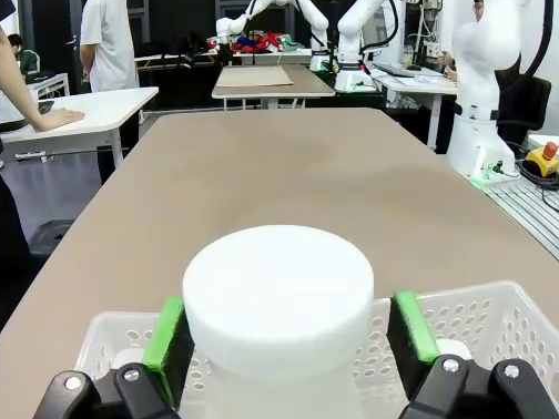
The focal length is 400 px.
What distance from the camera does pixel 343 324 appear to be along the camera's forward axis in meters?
0.105

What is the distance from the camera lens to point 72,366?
10.78 inches

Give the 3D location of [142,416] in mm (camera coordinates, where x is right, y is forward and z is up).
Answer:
(-34, 86, -51)

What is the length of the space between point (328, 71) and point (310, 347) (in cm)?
261.1

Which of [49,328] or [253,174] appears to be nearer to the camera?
[49,328]

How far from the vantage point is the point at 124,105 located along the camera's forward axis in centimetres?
119.2

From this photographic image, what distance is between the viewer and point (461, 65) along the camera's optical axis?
87.6 cm

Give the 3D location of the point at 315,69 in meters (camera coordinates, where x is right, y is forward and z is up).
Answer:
(0.250, 2.697, 0.986)

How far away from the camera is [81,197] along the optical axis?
8.680 ft

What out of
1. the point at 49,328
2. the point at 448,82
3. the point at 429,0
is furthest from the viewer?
the point at 429,0

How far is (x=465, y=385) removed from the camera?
0.093 meters

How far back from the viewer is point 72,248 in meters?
0.431

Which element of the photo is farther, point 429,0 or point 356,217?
point 429,0

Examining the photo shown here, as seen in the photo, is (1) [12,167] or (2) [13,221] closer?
(2) [13,221]

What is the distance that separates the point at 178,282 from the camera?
38.1 cm

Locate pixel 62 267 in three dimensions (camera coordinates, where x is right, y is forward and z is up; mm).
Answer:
(-240, 396, -66)

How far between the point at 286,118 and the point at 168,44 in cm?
389.2

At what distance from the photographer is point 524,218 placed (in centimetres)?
76.4

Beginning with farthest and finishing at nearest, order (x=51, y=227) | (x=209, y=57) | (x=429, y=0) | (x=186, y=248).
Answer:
(x=429, y=0) > (x=209, y=57) > (x=51, y=227) > (x=186, y=248)

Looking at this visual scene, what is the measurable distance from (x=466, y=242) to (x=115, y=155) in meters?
1.223

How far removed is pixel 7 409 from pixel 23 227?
2484mm

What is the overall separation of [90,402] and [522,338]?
253 millimetres

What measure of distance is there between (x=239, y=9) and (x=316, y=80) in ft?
9.553
